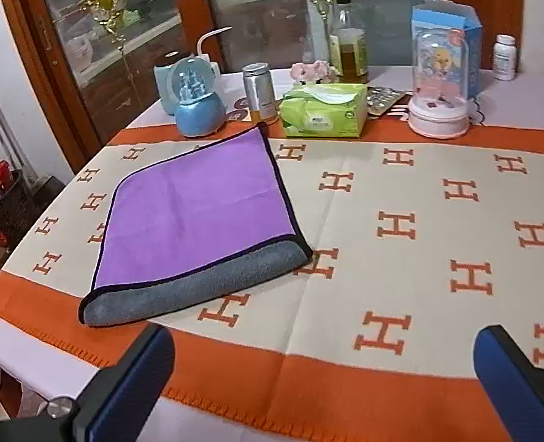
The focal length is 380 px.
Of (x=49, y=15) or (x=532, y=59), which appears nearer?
(x=532, y=59)

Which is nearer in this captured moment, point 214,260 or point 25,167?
point 214,260

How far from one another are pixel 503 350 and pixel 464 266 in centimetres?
32.0

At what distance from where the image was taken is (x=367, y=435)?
0.884 feet

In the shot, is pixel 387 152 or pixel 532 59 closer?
pixel 387 152

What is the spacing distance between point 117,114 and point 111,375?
1455 millimetres

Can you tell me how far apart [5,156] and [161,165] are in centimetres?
136.3

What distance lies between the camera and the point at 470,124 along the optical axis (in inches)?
22.50

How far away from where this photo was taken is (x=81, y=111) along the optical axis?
134.1 centimetres

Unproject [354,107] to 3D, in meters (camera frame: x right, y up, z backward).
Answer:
(0.127, 0.180, -0.563)

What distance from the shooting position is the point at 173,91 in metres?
0.69

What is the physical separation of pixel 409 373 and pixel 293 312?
0.14m

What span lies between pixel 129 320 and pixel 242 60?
832mm

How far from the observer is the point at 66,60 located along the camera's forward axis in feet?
3.96

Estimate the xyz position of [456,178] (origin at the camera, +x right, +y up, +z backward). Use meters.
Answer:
(0.257, 0.060, -0.478)

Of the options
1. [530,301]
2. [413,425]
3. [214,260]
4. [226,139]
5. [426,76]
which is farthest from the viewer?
[226,139]

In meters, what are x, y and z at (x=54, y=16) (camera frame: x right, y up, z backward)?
(-0.856, 0.755, -1.093)

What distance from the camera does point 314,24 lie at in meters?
0.88

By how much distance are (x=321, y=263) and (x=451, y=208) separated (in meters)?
0.18

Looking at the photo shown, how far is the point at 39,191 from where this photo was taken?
1.56m

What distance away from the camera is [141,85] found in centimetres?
121.7

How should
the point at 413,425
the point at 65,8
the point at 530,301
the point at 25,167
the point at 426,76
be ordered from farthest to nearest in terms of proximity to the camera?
the point at 25,167 > the point at 65,8 > the point at 426,76 > the point at 530,301 > the point at 413,425

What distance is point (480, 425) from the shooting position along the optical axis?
24.4 cm
